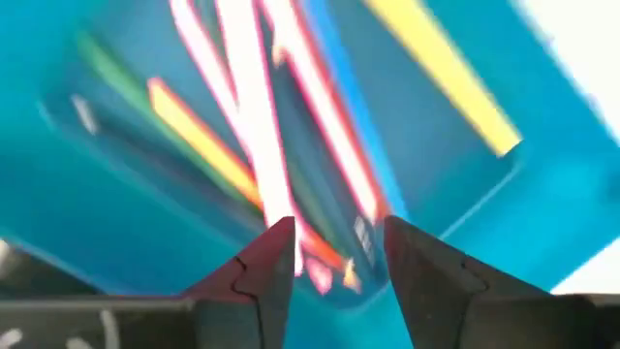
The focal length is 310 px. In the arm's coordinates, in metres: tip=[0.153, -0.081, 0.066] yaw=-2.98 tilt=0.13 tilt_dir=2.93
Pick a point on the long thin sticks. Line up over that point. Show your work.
Long thin sticks: at (262, 126)
Where the gripper would land: (313, 158)
Gap right in the picture ≈ -0.028 m
Gap up in the picture ≈ 0.020 m
Picture right, in the arm's axes = (cos(yaw), sin(yaw)) = (cos(-2.98), sin(-2.98)) = (-0.987, -0.161)
Picture up, in the arm's axes = (-sin(yaw), cos(yaw)) = (0.161, -0.987)
Move = gap right × picture right + gap up × picture up = -0.028 × (-0.987, -0.161) + 0.020 × (0.161, -0.987) = (0.031, -0.015) m
New position = tip + move = (0.153, -0.081) + (0.031, -0.015) = (0.184, -0.096) m
Distance to move = √(0.031² + (-0.015)²) = 0.034 m
Lined up already (within 0.02 m)? 0.034 ≥ 0.02, so no
